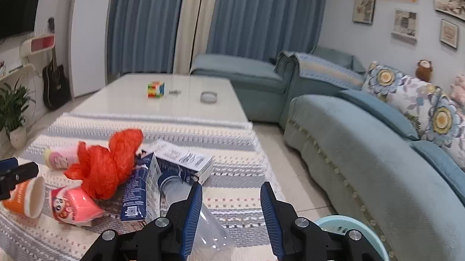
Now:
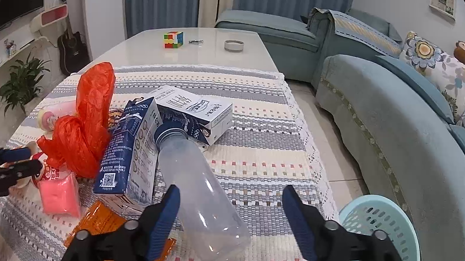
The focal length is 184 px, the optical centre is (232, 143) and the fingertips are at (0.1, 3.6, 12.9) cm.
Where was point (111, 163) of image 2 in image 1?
[132, 200]
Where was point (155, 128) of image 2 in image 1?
[158, 176]
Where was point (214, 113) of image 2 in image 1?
[201, 164]
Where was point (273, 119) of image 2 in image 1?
[244, 165]
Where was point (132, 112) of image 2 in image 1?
[139, 164]
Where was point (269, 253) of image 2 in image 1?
[248, 258]
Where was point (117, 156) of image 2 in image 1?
[136, 195]
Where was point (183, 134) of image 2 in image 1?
[179, 180]
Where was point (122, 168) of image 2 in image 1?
[141, 203]
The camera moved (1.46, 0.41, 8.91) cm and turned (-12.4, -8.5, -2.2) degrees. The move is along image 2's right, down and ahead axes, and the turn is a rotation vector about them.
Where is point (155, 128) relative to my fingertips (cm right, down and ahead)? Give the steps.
Match in image 1: (158, 176)
Lens distortion: too large to triangulate
Estimated depth ≈ 22.0 cm
Right of the camera ≈ -9.8 cm
Down from the camera ≈ -1.9 cm
From the fingertips = (right, down, depth) − fingertips = (-9.8, -1.9, 22.0) − (0.1, 3.6, 12.9) = (-9.9, -5.5, 9.1) cm
Between the fingers? no
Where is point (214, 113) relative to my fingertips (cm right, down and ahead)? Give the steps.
Match in image 1: (201, 164)
Lens distortion: too large to triangulate
Estimated depth ≈ 22.0 cm
Right of the camera = (x − centre x) × depth / focal length = (214 − 232) × 22.0 / 184 = -2.2 cm
Down from the camera = (y − centre y) × depth / focal length = (113 − 143) × 22.0 / 184 = -3.6 cm
From the fingertips = (right, down, depth) − fingertips = (-2.2, -3.6, 22.0) − (0.1, 3.6, 12.9) = (-2.3, -7.2, 9.1) cm
Between the fingers? no
